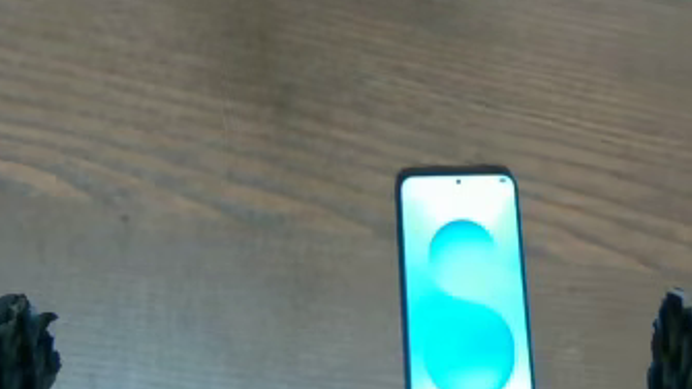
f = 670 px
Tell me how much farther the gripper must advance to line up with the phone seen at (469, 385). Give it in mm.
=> 200 mm.
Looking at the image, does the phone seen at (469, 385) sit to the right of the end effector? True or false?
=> True.
